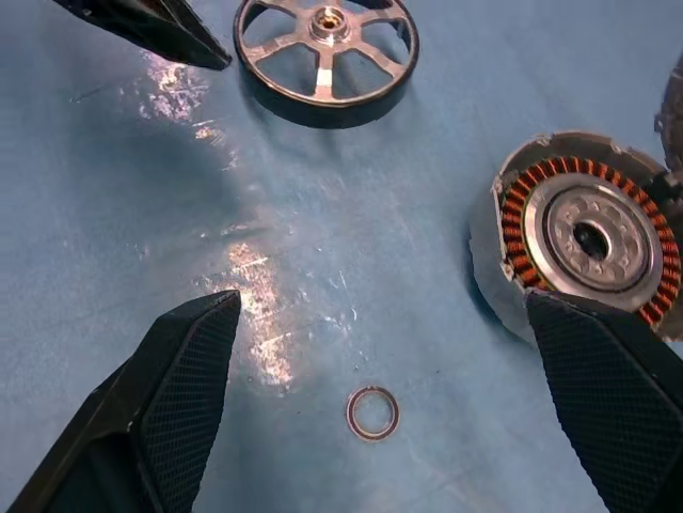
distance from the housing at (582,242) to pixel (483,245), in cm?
3.9 cm
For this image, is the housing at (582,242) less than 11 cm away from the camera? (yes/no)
no
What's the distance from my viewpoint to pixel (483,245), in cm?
16.8 cm
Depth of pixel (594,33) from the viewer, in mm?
248 mm
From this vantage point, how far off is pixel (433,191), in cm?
19.7 cm
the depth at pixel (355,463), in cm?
15.4 cm
